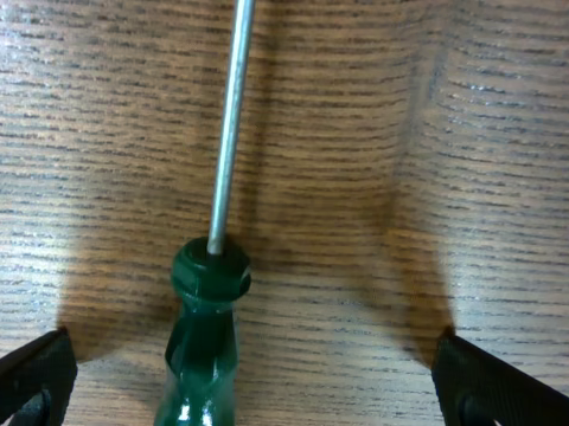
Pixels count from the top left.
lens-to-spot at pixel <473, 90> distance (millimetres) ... 73
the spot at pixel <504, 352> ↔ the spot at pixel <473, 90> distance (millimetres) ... 69
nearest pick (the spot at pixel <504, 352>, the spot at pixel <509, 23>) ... spot at pixel <509, 23>
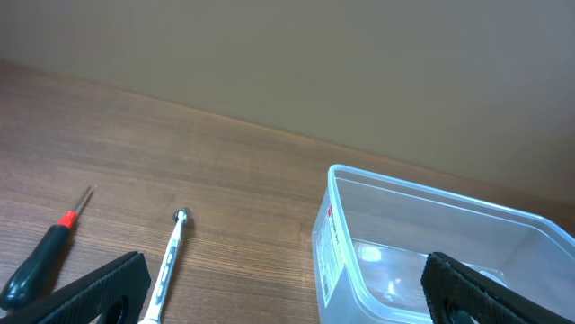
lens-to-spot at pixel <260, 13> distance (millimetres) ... 508
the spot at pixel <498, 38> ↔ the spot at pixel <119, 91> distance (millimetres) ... 718
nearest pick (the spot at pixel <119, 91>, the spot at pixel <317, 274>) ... spot at pixel <317, 274>
